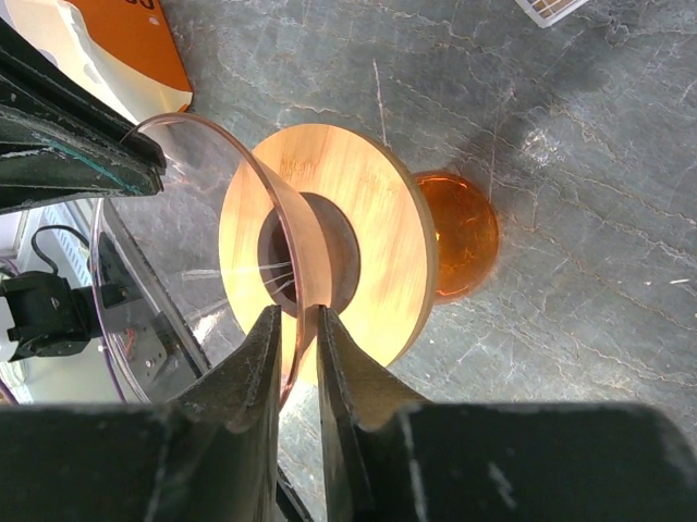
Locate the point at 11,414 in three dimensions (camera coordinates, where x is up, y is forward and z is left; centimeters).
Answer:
(-1.1, 3.2, 2.4)

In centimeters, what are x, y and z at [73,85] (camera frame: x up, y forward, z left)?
(6.1, 15.3, 9.5)

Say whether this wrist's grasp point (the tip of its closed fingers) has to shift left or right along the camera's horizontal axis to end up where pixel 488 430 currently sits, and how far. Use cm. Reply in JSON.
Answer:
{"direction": "right", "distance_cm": 2.5}

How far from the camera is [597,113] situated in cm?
26.9

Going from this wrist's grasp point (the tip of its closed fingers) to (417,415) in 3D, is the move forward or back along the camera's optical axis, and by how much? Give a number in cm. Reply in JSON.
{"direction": "back", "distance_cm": 11.4}

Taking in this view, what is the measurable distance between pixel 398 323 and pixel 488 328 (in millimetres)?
147

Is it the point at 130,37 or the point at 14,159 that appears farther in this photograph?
the point at 130,37

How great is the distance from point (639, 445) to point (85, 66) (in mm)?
456

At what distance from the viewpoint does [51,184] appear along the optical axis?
16.1cm

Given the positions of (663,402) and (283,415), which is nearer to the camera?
(663,402)

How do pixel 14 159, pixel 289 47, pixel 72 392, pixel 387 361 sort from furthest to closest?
pixel 72 392, pixel 289 47, pixel 387 361, pixel 14 159

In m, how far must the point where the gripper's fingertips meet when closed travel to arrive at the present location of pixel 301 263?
0.018

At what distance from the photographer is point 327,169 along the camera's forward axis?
20.1 cm

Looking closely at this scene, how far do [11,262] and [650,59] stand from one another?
36.24 inches

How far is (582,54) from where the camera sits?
0.269 meters

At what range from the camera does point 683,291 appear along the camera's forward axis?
25.7cm

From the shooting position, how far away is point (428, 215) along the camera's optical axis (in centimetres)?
18.6

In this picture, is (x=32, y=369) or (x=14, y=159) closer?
(x=14, y=159)

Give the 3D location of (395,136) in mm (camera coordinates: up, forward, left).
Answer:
(89, 338, -33)

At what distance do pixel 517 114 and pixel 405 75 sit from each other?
8.3 cm

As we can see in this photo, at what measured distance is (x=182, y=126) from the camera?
0.171 meters

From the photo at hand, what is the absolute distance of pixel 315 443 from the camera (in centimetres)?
41.9

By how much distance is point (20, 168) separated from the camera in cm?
15.3

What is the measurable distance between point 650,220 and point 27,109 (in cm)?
28.8

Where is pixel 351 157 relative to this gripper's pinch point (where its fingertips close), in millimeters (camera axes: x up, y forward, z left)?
(61, 45, -16)

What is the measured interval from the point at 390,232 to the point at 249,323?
92mm

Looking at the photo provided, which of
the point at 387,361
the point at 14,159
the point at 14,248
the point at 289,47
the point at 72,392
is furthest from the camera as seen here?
the point at 14,248
